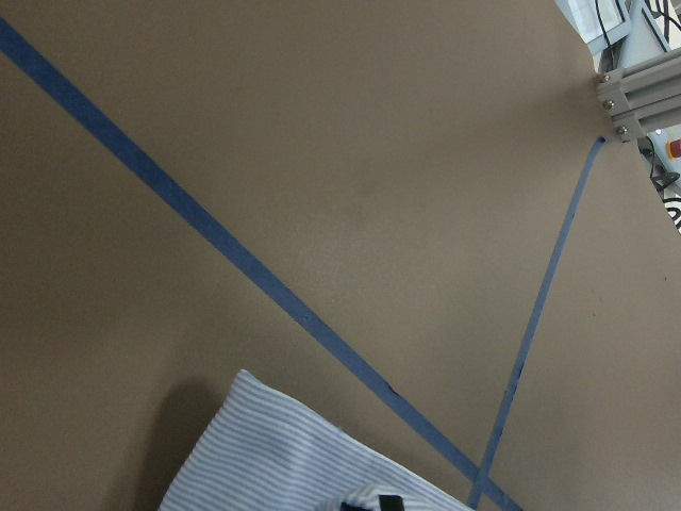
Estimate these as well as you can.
The range from the camera to point (341, 372) is 26.0cm.
Between point (516, 64) and point (341, 372), the distance is 30.0cm.
From the lens, point (499, 414) is about 33.4cm away.
From the lens, point (180, 106) is about 22.5cm away.
Ranking point (547, 76) and point (327, 99) by depth, the farther comes out as point (547, 76).
For point (498, 325) versus point (516, 64), closer to the camera is point (498, 325).
Straight-line distance, point (327, 99) to point (499, 414): 23.3cm.
